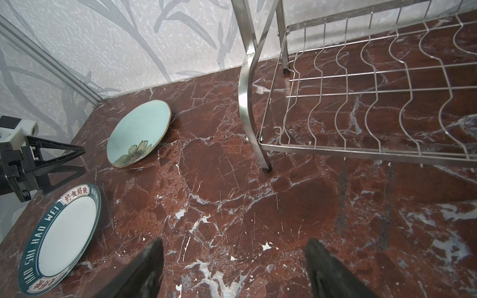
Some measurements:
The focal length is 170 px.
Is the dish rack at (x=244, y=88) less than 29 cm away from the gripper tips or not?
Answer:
Yep.
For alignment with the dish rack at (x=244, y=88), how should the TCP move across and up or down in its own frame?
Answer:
Right by 1.6 cm, up by 6.2 cm.
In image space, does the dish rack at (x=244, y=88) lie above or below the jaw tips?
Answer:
Above.
